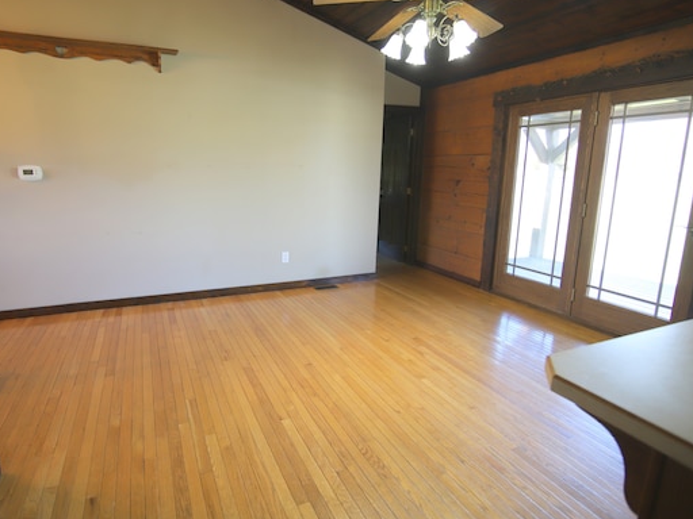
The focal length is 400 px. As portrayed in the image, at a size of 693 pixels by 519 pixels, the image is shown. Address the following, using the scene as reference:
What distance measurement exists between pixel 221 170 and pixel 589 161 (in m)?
3.42

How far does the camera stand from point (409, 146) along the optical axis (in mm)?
5692

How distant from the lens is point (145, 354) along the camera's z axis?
2861 millimetres

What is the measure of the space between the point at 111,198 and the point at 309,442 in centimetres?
296

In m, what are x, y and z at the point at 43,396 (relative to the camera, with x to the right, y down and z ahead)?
(-1.83, 0.83, 2.29)

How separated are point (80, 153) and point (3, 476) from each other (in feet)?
8.93

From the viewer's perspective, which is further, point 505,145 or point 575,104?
point 505,145

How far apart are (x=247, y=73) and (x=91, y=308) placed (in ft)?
9.17

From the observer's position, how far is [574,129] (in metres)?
3.75

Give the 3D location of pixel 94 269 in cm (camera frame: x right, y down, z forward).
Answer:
(-243, 9, 362)

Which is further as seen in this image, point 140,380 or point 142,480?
point 140,380

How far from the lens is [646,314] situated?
3.35m

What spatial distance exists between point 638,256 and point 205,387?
3459 mm

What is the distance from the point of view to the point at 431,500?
5.70ft

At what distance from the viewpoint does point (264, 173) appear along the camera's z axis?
4196 millimetres

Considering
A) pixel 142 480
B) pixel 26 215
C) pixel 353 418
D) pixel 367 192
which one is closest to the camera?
pixel 142 480

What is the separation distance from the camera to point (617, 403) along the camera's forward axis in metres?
0.79

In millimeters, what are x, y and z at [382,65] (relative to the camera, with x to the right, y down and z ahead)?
(401, -2257, 4579)

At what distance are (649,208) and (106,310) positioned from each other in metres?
4.78

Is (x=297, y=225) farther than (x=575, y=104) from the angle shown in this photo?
Yes

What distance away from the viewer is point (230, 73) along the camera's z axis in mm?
3841

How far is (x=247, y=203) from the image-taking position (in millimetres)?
4167

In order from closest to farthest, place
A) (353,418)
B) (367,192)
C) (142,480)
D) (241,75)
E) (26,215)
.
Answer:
(142,480)
(353,418)
(26,215)
(241,75)
(367,192)
